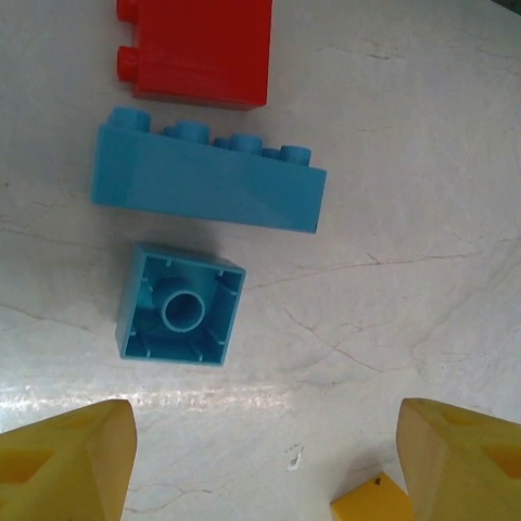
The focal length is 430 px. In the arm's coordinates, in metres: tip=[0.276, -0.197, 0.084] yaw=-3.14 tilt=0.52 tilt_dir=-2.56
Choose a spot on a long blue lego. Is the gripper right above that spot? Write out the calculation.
Long blue lego: at (208, 180)
Going straight down, the gripper lands at: (202, 353)
Gap right in the picture ≈ 0.000 m
Gap up in the picture ≈ 0.052 m
Picture right, in the arm's axes = (cos(yaw), sin(yaw)) = (cos(-3.14), sin(-3.14)) = (-1.000, -0.002)
Picture up, in the arm's axes = (-sin(yaw), cos(yaw)) = (0.002, -1.000)
Move = gap right * picture right + gap up * picture up = 0.000 * (-1.000, -0.002) + 0.052 * (0.002, -1.000) = (0.000, -0.052) m
Goal = tip + move = (0.276, -0.197) + (0.000, -0.052) = (0.276, -0.249) m
Distance to move = sqrt(0.000^2 + (-0.052)^2) = 0.052 m
Lined up (within 0.02 m)? 0.052 >= 0.02, so no
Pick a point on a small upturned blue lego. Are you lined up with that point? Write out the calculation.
Small upturned blue lego: at (181, 317)
Going straight down, the gripper lands at: (202, 353)
Gap right in the picture ≈ -0.005 m
Gap up in the picture ≈ 0.011 m
Picture right, in the arm's axes = (cos(yaw), sin(yaw)) = (cos(-3.14), sin(-3.14)) = (-1.000, -0.002)
Picture up, in the arm's axes = (-sin(yaw), cos(yaw)) = (0.002, -1.000)
Move = gap right * picture right + gap up * picture up = -0.005 * (-1.000, -0.002) + 0.011 * (0.002, -1.000) = (0.005, -0.011) m
Goal = tip + move = (0.276, -0.197) + (0.005, -0.011) = (0.281, -0.208) m
Distance to move = sqrt(0.005^2 + (-0.011)^2) = 0.012 m
Lined up (within 0.02 m)? 0.012 < 0.02, so yes
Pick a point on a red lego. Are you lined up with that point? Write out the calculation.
Red lego: at (192, 49)
Going straight down, the gripper lands at: (202, 353)
Gap right in the picture ≈ 0.001 m
Gap up in the picture ≈ 0.089 m
Picture right, in the arm's axes = (cos(yaw), sin(yaw)) = (cos(-3.14), sin(-3.14)) = (-1.000, -0.002)
Picture up, in the arm's axes = (-sin(yaw), cos(yaw)) = (0.002, -1.000)
Move = gap right * picture right + gap up * picture up = 0.001 * (-1.000, -0.002) + 0.089 * (0.002, -1.000) = (-0.001, -0.089) m
Goal = tip + move = (0.276, -0.197) + (-0.001, -0.089) = (0.275, -0.286) m
Distance to move = sqrt((-0.001)^2 + (-0.089)^2) = 0.089 m
Lined up (within 0.02 m)? 0.089 >= 0.02, so no
